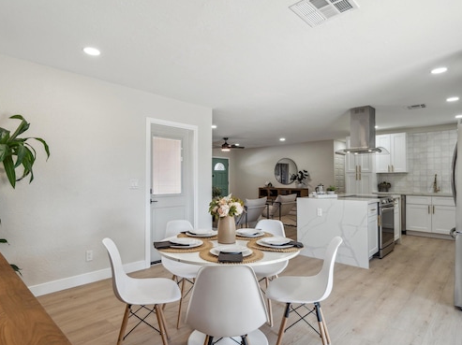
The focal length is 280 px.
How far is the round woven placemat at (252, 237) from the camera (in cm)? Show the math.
Opposite edges: (236, 236), (273, 235)
Physical size ≈ 32.0 cm
Size in pixels = √((273 − 236)² + (236 − 235)²) = 37 px
Depth = focal length × physical size / size in pixels = 280 × 32.0 / 37 = 242.2 cm
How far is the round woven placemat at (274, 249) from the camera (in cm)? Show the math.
Opposite edges: (250, 240), (299, 250)
Physical size ≈ 35.8 cm
Size in pixels = √((299 − 250)² + (250 − 240)²) = 50 px
Depth = focal length × physical size / size in pixels = 280 × 35.8 / 50 = 200.5 cm
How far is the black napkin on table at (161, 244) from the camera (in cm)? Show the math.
Opposite edges: (153, 245), (171, 243)
Physical size ≈ 13.0 cm
Size in pixels = √((171 − 153)² + (245 − 243)²) = 18 px
Depth = focal length × physical size / size in pixels = 280 × 13.0 / 18 = 202.2 cm
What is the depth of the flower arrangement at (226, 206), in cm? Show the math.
Opposite edges: (208, 208), (243, 205)
Physical size ≈ 26.5 cm
Size in pixels = √((243 − 208)² + (208 − 205)²) = 35 px
Depth = focal length × physical size / size in pixels = 280 × 26.5 / 35 = 212.0 cm
